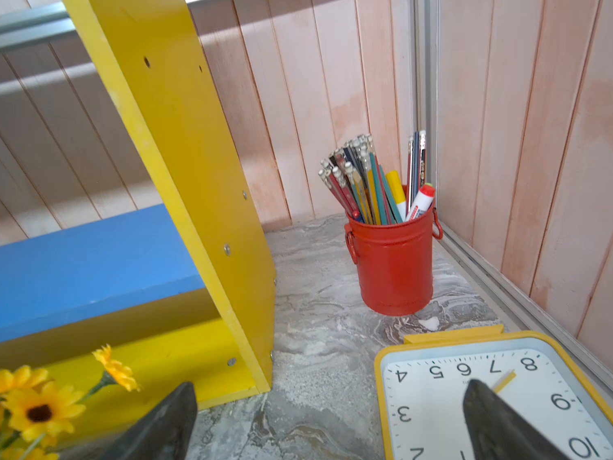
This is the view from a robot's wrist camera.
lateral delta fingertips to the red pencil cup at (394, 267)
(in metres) 0.06 metres right
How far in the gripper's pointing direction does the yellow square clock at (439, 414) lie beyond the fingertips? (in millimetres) Around 67 millimetres
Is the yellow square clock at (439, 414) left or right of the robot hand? Right
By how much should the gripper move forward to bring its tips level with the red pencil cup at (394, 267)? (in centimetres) Around 19 centimetres
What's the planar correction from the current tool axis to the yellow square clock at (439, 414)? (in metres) 0.08 metres right and 0.11 metres down
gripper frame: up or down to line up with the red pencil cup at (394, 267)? Down
